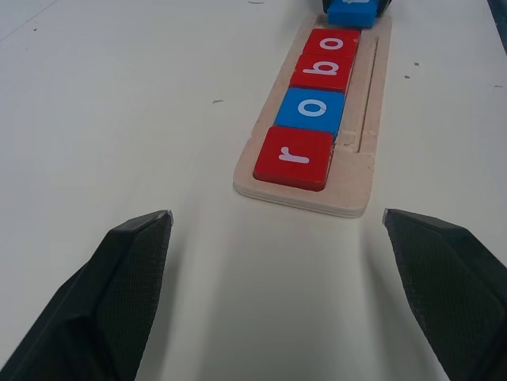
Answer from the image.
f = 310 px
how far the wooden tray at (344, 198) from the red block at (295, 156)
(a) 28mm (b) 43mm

(a) 28mm

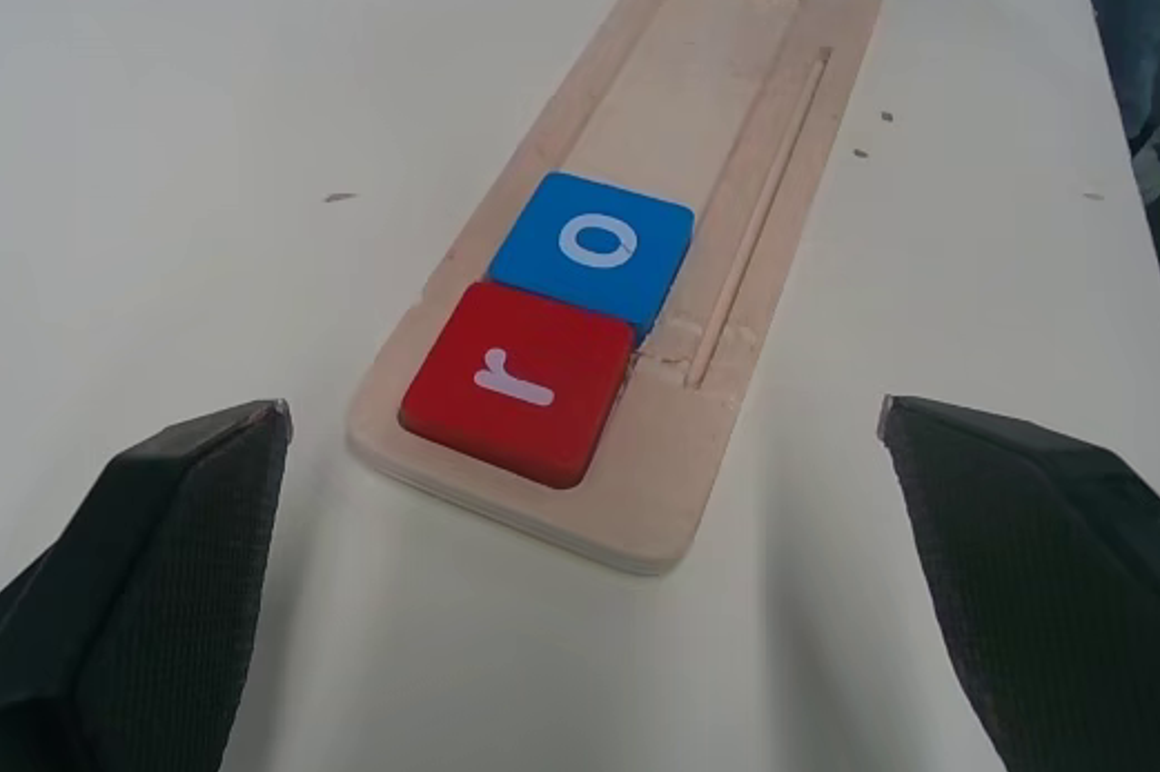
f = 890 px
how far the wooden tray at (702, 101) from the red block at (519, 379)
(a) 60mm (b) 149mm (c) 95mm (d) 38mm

(c) 95mm

